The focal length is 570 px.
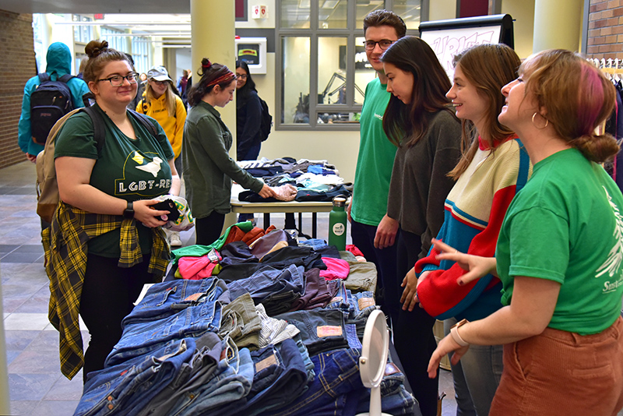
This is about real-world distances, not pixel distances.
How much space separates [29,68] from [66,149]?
11.6 m

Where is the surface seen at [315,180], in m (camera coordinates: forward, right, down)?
(4.05, 0.03, -0.20)

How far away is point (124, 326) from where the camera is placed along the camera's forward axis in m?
1.80

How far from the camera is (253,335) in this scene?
167 cm

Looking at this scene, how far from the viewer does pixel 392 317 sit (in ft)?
8.34

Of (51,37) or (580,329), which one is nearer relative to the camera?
(580,329)

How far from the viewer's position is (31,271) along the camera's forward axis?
15.6ft

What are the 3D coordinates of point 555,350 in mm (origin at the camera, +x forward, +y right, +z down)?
(1230, 529, 310)

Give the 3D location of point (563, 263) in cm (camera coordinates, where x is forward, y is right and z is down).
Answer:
(115, 51, 11)

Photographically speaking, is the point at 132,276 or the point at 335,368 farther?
the point at 132,276

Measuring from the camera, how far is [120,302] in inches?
93.2

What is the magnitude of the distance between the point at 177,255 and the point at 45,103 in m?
3.16

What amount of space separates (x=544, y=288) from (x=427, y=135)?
96 centimetres

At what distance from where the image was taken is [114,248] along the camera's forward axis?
230cm

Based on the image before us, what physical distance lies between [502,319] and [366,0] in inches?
301

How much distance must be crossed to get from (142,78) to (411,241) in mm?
5839

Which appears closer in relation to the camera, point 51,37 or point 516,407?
point 516,407

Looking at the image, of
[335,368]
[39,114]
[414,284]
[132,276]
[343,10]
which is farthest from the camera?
[343,10]

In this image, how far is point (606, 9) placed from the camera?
505 cm

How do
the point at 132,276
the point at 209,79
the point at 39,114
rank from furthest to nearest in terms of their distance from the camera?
1. the point at 39,114
2. the point at 209,79
3. the point at 132,276

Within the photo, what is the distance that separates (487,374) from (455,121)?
87 centimetres

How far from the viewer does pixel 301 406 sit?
143 cm

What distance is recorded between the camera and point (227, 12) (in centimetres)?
486
